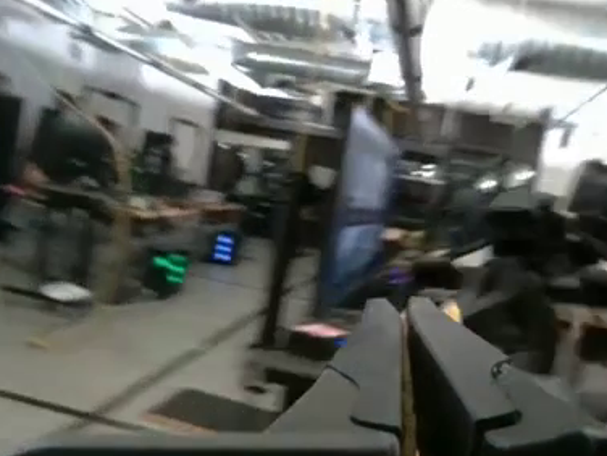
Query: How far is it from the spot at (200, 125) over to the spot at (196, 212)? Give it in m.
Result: 0.94
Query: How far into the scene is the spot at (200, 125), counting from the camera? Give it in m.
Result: 5.74
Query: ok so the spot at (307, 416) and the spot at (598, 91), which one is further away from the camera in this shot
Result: spot at (598, 91)
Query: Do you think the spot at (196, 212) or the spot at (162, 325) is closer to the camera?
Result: spot at (162, 325)
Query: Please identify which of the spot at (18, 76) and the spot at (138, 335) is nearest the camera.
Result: spot at (138, 335)
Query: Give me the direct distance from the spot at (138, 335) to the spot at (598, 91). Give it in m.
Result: 4.14
